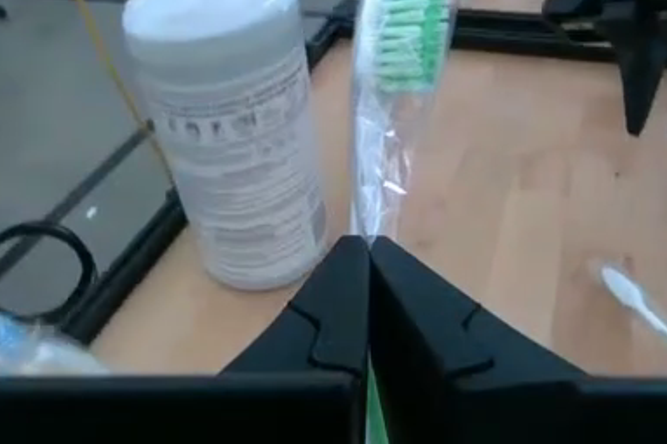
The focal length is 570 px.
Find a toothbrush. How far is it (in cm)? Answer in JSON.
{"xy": [624, 288], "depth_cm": 37.4}
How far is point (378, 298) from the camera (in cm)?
8.6
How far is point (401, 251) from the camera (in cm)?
9.8
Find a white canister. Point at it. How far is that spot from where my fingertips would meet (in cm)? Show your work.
Where the fingertips would meet: pixel (361, 255), depth ≈ 11.0 cm
White canister: pixel (209, 21), depth ≈ 30.2 cm
Forward = object depth − fingertip depth = 30.2 − 11.0 = 19.2 cm
Right of the fingertips ≈ -6.3 cm
Down from the fingertips ≈ -9.2 cm
Distance = √(forward² + right² + down²) = √(19.2² + (-6.3)² + (-9.2)²) = 22.2 cm
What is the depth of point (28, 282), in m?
1.613
